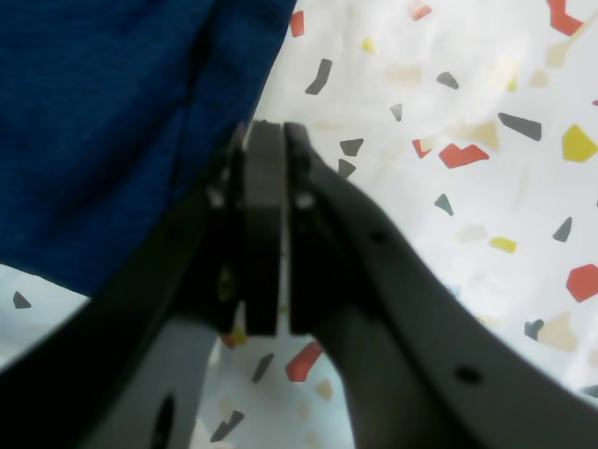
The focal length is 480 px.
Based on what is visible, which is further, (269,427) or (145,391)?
(269,427)

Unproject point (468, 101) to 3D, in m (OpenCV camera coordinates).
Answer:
(0.063, -0.046, 0.180)

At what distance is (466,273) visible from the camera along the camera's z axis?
190 millimetres

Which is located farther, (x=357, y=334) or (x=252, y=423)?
(x=252, y=423)

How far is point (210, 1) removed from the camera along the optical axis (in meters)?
0.165

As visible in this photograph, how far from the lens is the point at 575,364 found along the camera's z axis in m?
0.189

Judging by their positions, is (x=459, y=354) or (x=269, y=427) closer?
(x=459, y=354)

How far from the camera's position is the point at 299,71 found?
18.7 centimetres

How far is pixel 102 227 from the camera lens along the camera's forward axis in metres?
0.182

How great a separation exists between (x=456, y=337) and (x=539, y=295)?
0.141 metres

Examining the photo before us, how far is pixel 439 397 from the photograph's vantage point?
0.056 m

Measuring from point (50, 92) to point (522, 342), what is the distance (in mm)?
204

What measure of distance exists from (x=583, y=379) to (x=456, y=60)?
128 mm

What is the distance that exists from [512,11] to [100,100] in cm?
15.2

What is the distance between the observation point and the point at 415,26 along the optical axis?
0.178 metres

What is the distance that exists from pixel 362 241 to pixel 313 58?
0.123 metres

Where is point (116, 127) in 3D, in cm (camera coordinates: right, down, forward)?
(-6.7, -3.6, 17.3)

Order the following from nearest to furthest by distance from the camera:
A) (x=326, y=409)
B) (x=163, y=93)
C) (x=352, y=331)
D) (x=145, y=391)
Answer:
(x=145, y=391)
(x=352, y=331)
(x=163, y=93)
(x=326, y=409)

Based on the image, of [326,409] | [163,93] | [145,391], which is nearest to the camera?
[145,391]

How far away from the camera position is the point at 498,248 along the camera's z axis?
0.187 m

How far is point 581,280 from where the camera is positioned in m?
0.184

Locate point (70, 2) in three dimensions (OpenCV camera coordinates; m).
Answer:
(-0.089, -0.086, 0.178)

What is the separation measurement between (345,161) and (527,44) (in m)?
0.077
